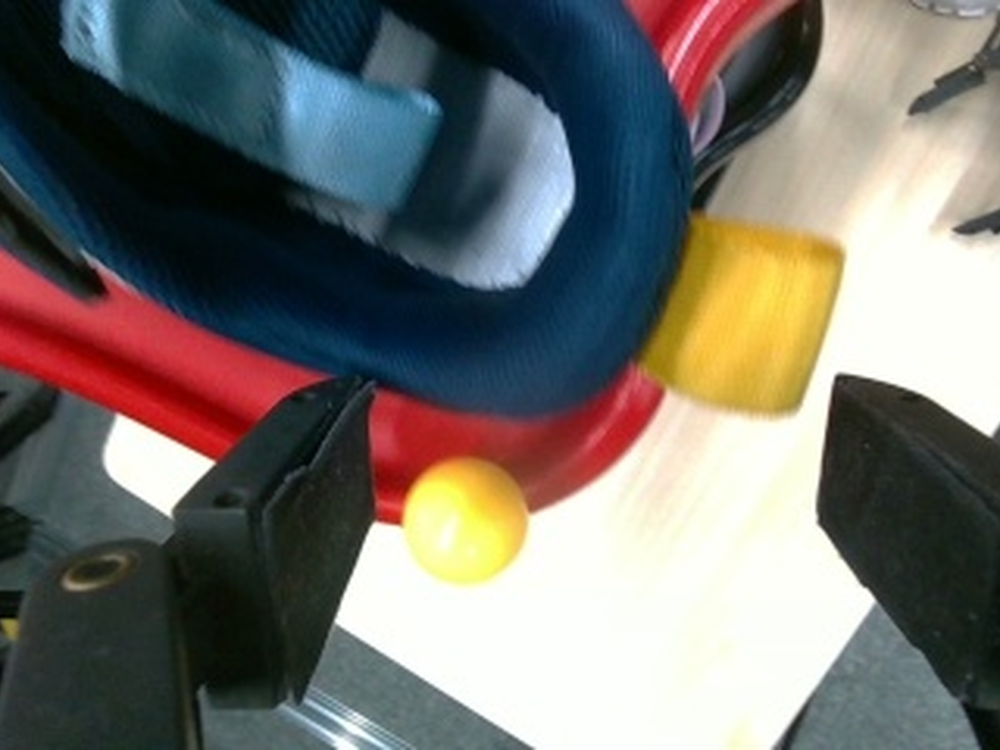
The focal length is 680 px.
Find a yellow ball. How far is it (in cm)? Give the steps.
Position in the image: (464, 510)
Edges: (465, 457), (465, 582)
Span in pixels = 582 - 457 = 125 px
True span ~ 3.0 cm
Distance = focal length * true span / span in pixels = 680 * 3.0 / 125 = 16.3 cm
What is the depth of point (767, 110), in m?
0.358
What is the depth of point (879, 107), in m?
0.442
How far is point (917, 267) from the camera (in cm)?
45.1
